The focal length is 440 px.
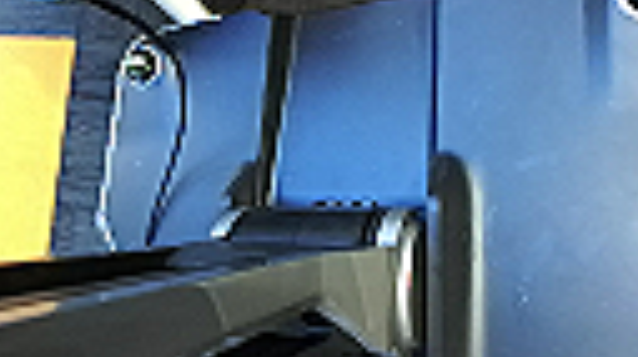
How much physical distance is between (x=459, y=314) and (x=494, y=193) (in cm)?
11.1

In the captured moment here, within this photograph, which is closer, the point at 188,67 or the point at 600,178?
the point at 600,178

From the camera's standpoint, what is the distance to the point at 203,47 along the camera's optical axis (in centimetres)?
55.6

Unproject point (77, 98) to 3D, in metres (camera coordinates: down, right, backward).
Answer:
(-0.177, -0.531, -0.992)

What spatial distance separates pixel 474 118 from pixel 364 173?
0.408 feet

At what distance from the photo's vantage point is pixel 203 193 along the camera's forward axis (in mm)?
515

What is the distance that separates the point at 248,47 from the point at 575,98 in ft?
1.155

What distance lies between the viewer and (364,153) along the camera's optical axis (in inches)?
18.48

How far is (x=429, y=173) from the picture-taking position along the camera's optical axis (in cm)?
40.4

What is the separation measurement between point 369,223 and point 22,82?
1041mm

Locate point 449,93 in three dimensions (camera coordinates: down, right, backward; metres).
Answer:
(-0.081, 0.125, -0.418)

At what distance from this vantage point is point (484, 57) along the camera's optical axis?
41.2cm

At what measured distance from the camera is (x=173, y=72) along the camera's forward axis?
562mm

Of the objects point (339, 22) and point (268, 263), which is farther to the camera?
point (339, 22)

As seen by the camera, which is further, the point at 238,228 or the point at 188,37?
the point at 188,37

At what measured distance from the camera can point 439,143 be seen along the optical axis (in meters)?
0.412

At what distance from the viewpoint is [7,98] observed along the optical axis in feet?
3.463

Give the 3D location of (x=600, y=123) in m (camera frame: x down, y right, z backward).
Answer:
(-0.046, 0.236, -0.360)

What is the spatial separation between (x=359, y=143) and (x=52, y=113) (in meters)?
0.852

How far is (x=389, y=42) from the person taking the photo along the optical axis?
492 mm

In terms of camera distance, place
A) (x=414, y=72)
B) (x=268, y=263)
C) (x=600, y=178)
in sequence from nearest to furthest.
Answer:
(x=268, y=263), (x=600, y=178), (x=414, y=72)

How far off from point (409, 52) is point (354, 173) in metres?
0.145

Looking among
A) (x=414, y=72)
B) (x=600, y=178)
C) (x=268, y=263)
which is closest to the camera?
(x=268, y=263)
